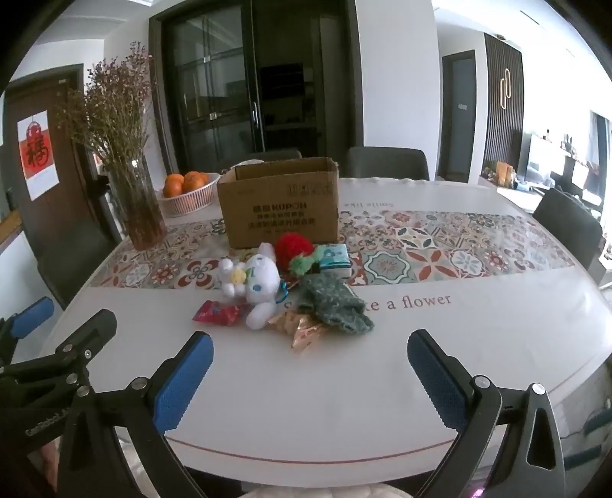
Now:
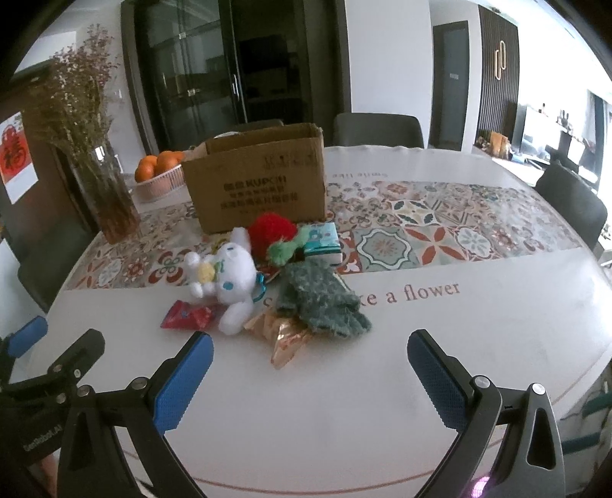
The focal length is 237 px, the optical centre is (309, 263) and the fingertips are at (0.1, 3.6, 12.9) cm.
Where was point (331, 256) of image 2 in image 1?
[342, 271]
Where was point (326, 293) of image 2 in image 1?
[337, 296]
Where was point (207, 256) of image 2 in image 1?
[239, 263]
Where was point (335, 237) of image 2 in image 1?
[346, 256]
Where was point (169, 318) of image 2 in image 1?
[201, 313]
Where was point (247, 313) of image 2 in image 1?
[271, 312]
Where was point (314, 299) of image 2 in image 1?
[328, 300]
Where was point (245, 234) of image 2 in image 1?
[271, 249]
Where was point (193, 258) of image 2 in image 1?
[227, 264]
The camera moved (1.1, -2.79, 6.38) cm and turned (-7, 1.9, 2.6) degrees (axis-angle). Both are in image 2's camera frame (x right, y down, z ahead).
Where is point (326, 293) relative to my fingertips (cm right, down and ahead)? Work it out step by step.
Same point in image 1: (337, 296)
Lens distortion: small
Corrected for the turn = (337, 296) rotated by (7, -1.9, -2.6) degrees = (330, 266)
Parallax in y = 266 - 293 = -27 px
Pixels from centre = 266 - 263 = 3 px
Depth = (focal length · move down - pixels from centre · move ahead) / parallax = (237 · (-2.79) - 3 · 6.38) / (-27) = (-661.23 - 19.14) / (-27) = -680.37 / (-27) = 25.2 cm
Right of the camera = (x - centre x) · depth / focal length = (326 - 309) · 25.2 / 237 = 1.8 cm
Down from the camera = (y - centre y) · depth / focal length = (293 - 263) · 25.2 / 237 = 3.2 cm
Offset = (right, down, depth) - fingertips = (1.8, 3.2, 25.2) - (0.1, 3.6, 12.9) = (1.7, -0.4, 12.3) cm
Between the fingers? no
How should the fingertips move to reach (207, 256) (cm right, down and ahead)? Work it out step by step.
Same point in image 1: (239, 263)
Lens distortion: too large to triangulate
Estimated depth ≈ 28.3 cm
Right of the camera ≈ -13.1 cm
Down from the camera ≈ -0.9 cm
Offset = (right, down, depth) - fingertips = (-13.1, -0.9, 28.3) - (0.1, 3.6, 12.9) = (-13.2, -4.5, 15.4) cm
Between the fingers? no
